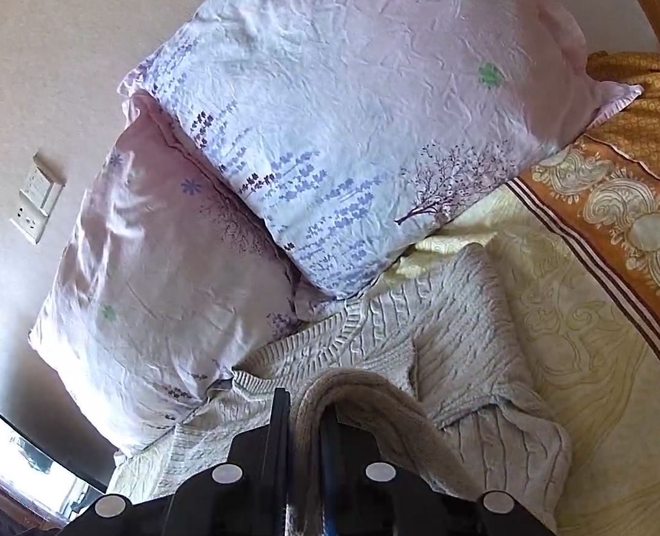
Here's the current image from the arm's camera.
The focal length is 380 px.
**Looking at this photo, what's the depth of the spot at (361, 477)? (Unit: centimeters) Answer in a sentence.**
Its depth is about 7.4 cm.

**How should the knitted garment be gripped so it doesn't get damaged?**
Gently, without snagging the knit

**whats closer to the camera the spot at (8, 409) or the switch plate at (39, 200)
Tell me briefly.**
Should be the switch plate at (39, 200).

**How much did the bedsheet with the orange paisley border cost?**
Can't tell from the photo

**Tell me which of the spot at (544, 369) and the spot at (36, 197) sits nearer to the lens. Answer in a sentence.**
The closer one is the spot at (544, 369).

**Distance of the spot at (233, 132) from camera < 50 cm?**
yes

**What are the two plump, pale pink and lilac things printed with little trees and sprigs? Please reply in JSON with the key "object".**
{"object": "pillows"}

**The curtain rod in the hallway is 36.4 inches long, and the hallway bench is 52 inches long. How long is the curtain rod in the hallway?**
36.4 inches

